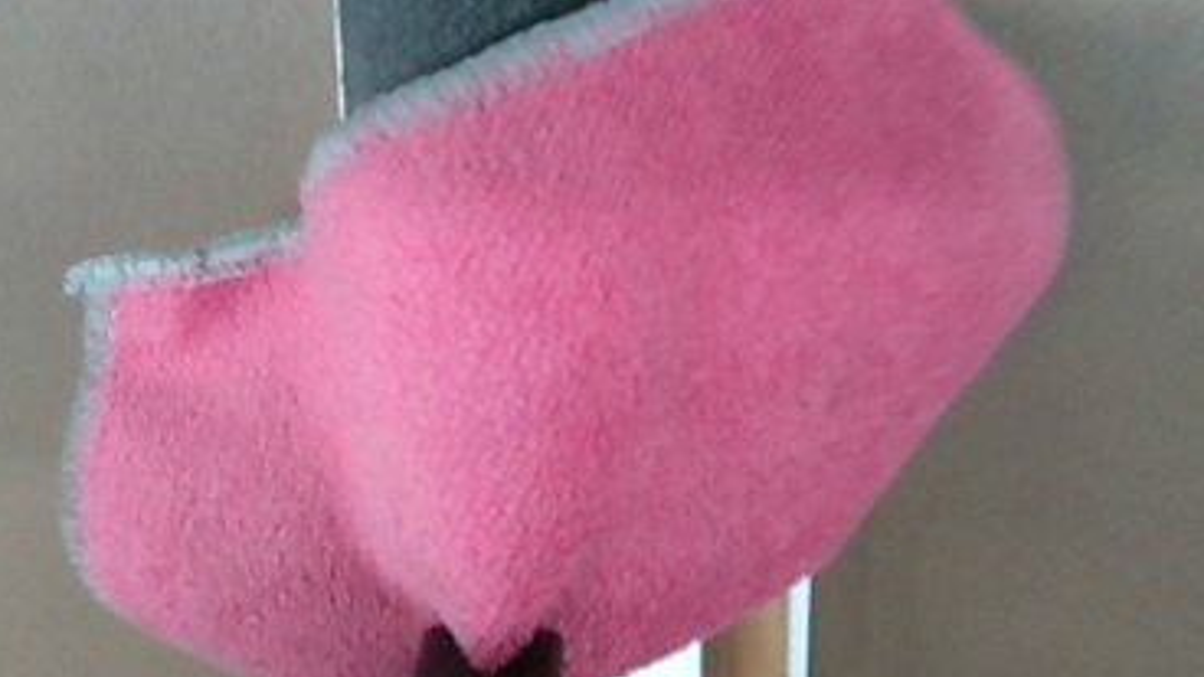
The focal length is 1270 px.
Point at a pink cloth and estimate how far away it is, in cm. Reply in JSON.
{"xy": [619, 305], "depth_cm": 16.0}
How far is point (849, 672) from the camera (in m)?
0.314
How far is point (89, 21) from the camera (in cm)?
27.8
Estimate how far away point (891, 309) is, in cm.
17.5
